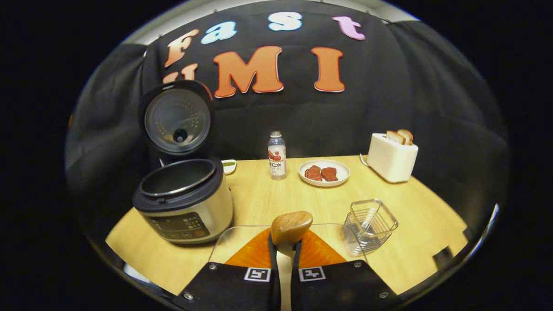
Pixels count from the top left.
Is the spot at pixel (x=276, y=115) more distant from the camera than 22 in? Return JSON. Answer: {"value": true}
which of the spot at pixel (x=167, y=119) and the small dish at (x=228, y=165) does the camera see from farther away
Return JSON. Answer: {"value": "small dish at (x=228, y=165)"}
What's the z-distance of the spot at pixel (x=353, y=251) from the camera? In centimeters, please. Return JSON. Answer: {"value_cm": 20.0}
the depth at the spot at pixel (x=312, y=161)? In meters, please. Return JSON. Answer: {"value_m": 0.666}
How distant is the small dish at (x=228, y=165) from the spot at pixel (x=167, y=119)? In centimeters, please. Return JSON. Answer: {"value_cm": 44.9}
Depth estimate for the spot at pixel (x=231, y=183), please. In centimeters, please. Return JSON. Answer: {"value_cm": 56.9}
